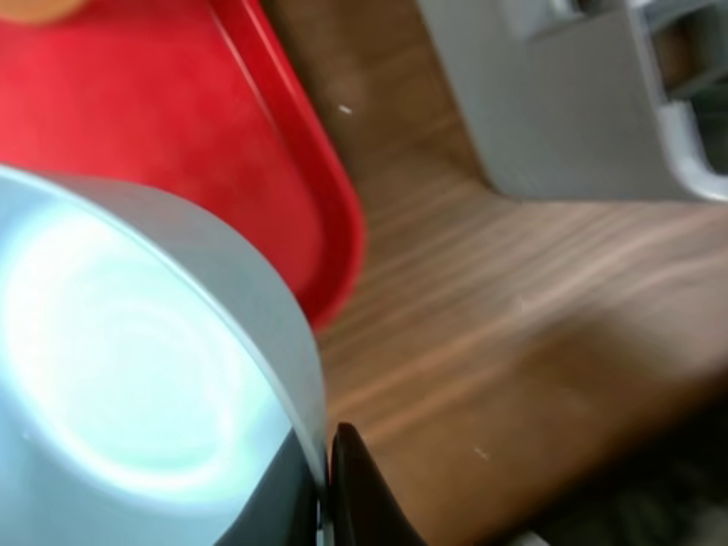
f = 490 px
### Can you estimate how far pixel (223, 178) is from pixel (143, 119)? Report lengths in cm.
4.0 cm

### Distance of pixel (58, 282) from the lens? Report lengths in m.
0.118 m

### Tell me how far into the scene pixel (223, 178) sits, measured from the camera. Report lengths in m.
0.212 m

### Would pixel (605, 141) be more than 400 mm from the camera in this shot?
No

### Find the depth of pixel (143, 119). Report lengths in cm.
19.8 cm

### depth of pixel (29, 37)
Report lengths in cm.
18.1 cm

